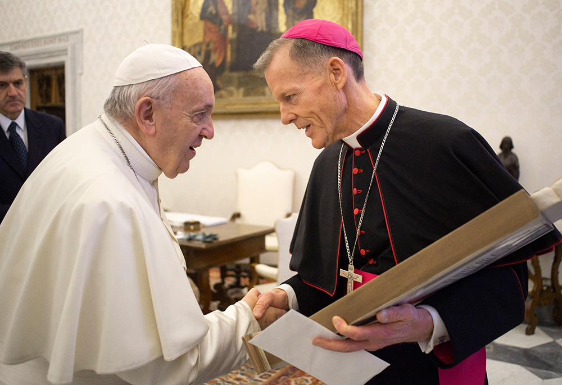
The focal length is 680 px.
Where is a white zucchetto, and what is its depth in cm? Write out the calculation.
Position in the image: (153, 64)
Opposite edges: (115, 74), (194, 57)
Apparent span = √((194 - 115)² + (74 - 57)²) = 81 px
Actual span ≈ 18.5 cm
Distance from the camera = focal length × actual span / apparent span = 680 × 18.5 / 81 = 155.3 cm
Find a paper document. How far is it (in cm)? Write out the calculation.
Position in the image: (188, 217)
Opposite edges: (166, 216), (227, 221)
Apparent span = √((227 - 166)² + (221 - 216)²) = 61 px
Actual span ≈ 38.1 cm
Distance from the camera = focal length × actual span / apparent span = 680 × 38.1 / 61 = 424.7 cm
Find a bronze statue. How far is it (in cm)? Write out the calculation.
Position in the image: (509, 157)
Opposite edges: (503, 137), (516, 180)
Apparent span = √((516 - 503)² + (180 - 137)²) = 45 px
Actual span ≈ 24.1 cm
Distance from the camera = focal length × actual span / apparent span = 680 × 24.1 / 45 = 364.2 cm
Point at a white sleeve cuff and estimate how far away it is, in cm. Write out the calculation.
Position in the image: (437, 331)
Opposite edges: (430, 352), (434, 308)
Apparent span = √((434 - 430)² + (352 - 308)²) = 44 px
Actual span ≈ 9.0 cm
Distance from the camera = focal length × actual span / apparent span = 680 × 9.0 / 44 = 139.1 cm
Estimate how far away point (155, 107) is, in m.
1.55
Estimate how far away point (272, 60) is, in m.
1.64
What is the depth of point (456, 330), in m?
1.36
